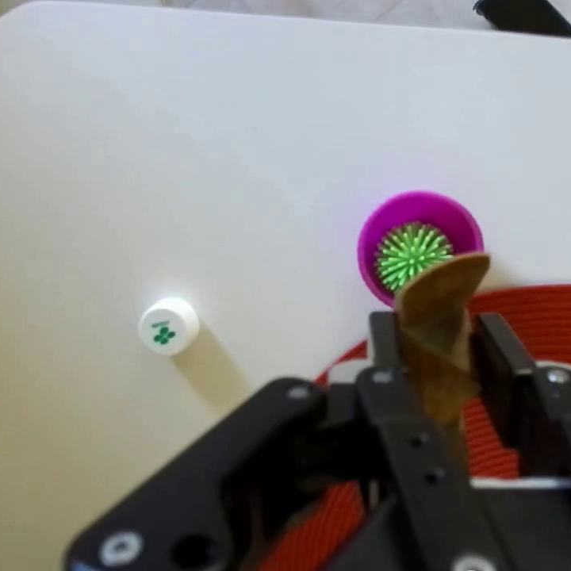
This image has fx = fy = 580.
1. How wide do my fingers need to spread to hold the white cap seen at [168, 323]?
Something like 3.2 centimeters.
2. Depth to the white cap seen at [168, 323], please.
The white cap seen at [168, 323] sits about 31.9 centimeters away.
